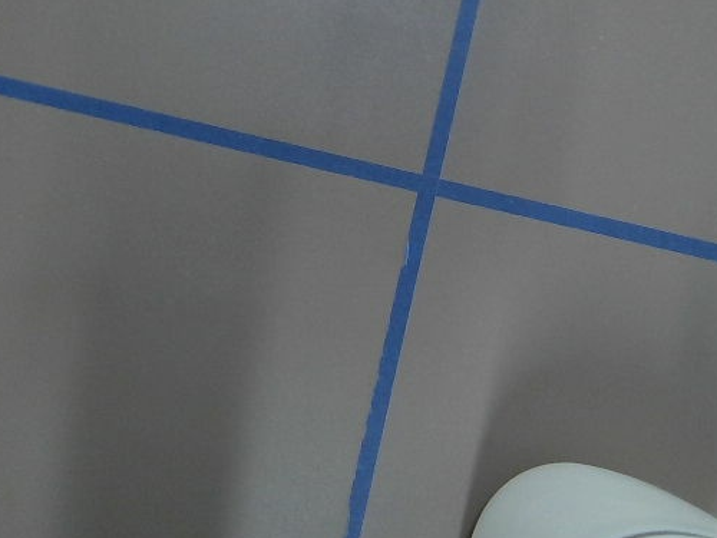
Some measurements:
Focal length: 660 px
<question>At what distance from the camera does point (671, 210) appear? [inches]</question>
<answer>Point (671, 210) sits about 14.7in away.</answer>
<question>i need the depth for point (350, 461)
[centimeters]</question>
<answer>Its depth is about 36.3cm.</answer>
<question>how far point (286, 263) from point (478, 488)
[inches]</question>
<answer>The distance is about 6.4in.</answer>
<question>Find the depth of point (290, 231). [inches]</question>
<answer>Close to 14.3in.</answer>
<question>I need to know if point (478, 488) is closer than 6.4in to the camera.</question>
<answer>no</answer>
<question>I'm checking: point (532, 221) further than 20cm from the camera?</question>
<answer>yes</answer>
